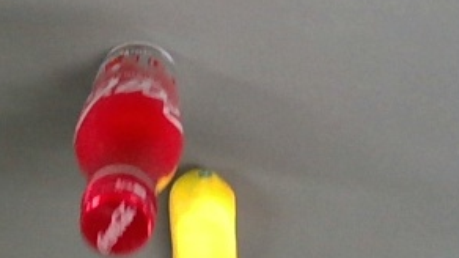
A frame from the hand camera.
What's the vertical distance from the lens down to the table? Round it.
about 37 centimetres
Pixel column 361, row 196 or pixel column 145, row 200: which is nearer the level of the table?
pixel column 361, row 196
